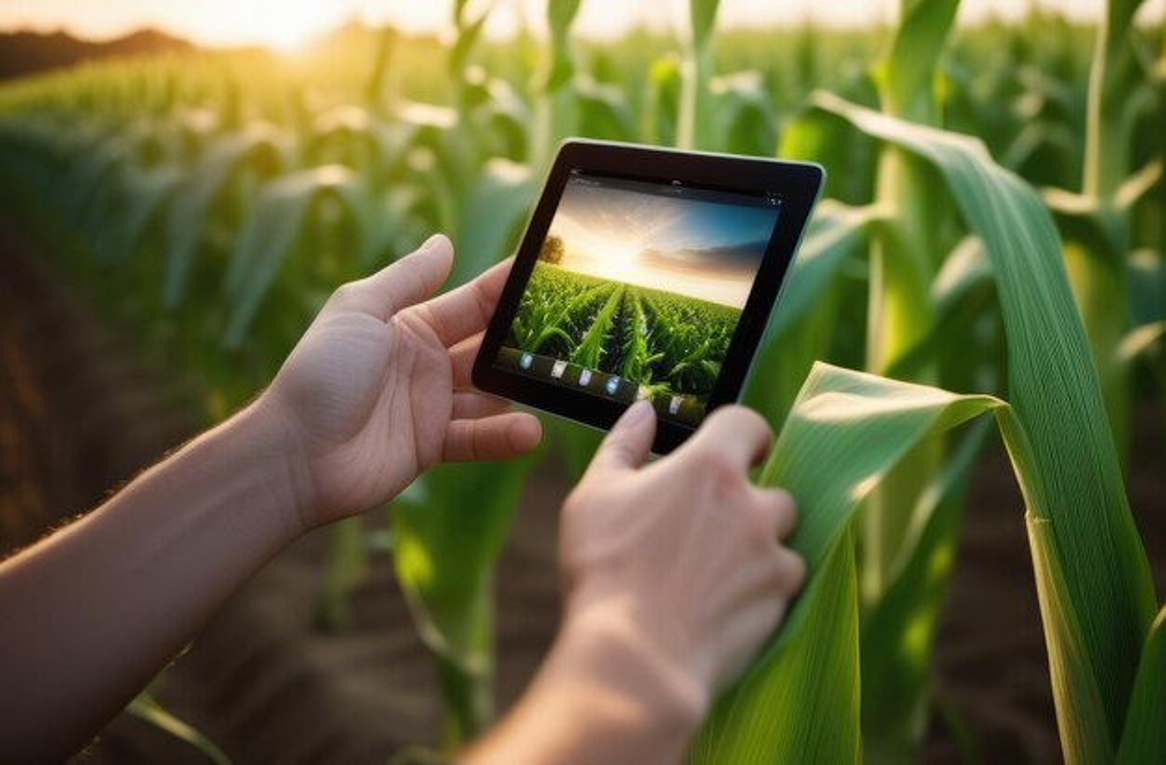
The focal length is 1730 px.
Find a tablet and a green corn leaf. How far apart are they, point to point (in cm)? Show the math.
Tablet: pixel (645, 281), depth: about 97.3 cm
Green corn leaf: pixel (1051, 402), depth: about 87.5 cm
Gap in the image plane: about 21.3 cm
Depth gap = 97.3 - 87.5 = 9.8 cm
Distance = sqrt(gap in the image plane^2 + depth gap^2) = sqrt(21.3^2 + 9.8^2) = 23.4 cm
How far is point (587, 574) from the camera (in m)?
0.77
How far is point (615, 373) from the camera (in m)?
0.97
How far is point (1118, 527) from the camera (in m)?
0.87
